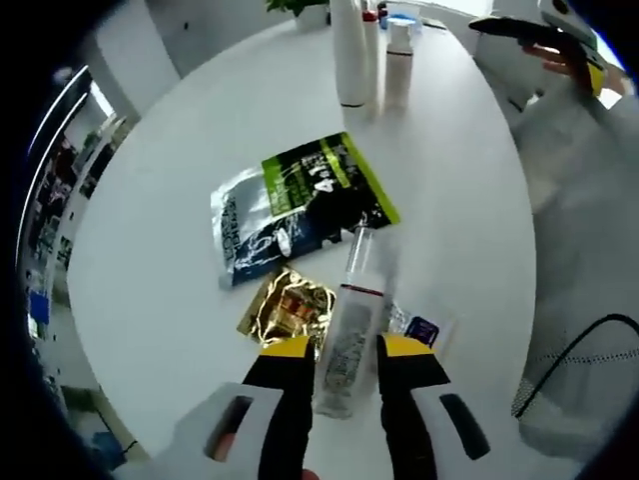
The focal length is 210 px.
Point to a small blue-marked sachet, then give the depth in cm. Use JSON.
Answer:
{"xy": [419, 328], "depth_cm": 13.2}

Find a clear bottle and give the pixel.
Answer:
(348, 330)

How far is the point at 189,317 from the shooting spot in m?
0.153

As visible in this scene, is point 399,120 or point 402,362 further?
point 399,120

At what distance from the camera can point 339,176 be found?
184 millimetres

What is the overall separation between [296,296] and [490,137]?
0.966ft

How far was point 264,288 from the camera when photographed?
155 millimetres

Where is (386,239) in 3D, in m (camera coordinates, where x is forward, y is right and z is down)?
(0.162, 0.036, -0.005)

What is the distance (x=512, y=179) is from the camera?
6.78 inches

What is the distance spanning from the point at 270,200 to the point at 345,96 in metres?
0.125

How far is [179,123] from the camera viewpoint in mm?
299

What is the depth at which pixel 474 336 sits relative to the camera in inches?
5.02

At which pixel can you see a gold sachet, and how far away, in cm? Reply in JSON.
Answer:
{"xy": [288, 308], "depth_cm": 14.7}

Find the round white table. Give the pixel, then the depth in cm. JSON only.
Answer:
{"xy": [180, 180], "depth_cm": 22.0}

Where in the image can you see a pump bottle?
(396, 60)

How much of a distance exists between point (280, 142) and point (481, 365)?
0.963ft

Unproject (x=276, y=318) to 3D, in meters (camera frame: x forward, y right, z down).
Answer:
(0.145, -0.047, 0.053)

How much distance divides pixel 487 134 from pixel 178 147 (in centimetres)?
48.0

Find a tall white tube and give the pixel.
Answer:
(349, 50)

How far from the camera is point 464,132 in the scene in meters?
0.201

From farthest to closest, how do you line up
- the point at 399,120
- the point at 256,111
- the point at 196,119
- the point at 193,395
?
the point at 196,119 → the point at 256,111 → the point at 399,120 → the point at 193,395

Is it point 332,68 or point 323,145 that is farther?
point 332,68

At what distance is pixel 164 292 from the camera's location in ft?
0.538
